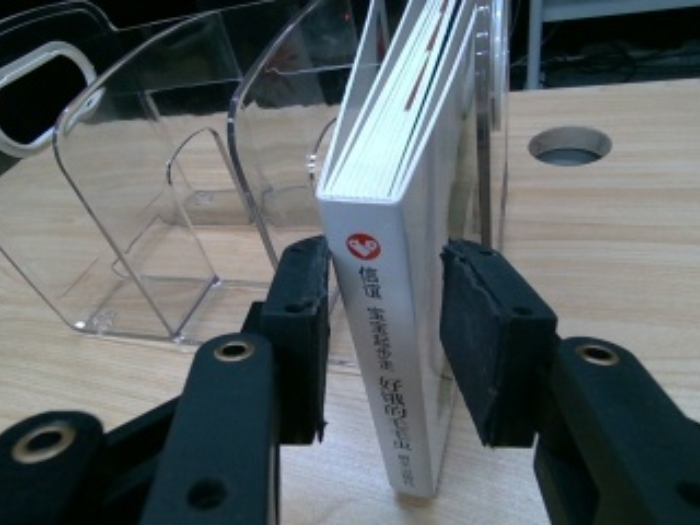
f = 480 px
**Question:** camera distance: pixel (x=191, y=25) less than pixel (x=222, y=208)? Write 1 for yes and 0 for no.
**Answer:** 1

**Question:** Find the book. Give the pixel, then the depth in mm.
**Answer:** (x=392, y=438), 144 millimeters

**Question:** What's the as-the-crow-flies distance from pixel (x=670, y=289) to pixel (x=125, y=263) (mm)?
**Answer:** 245 millimeters.

